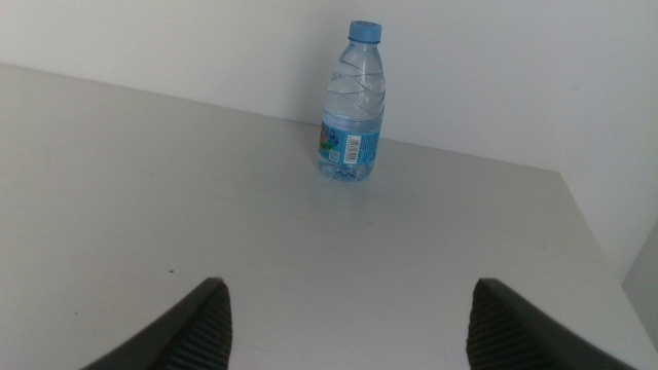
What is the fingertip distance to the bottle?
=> About 382 mm from the bottle.
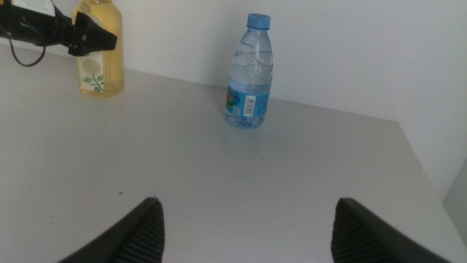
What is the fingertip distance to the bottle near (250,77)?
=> About 381 mm from the bottle near (250,77).
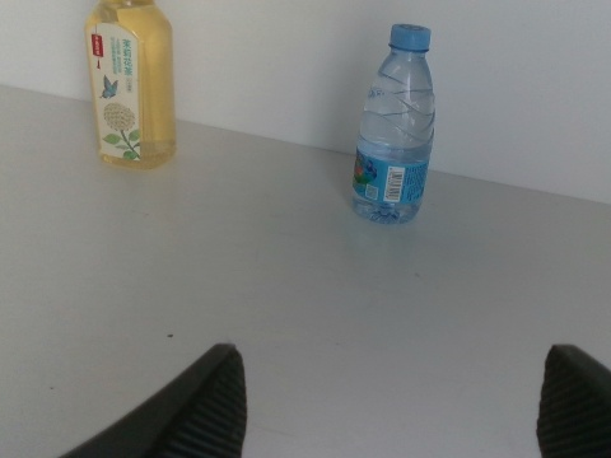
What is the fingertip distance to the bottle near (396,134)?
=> About 381 mm from the bottle near (396,134).
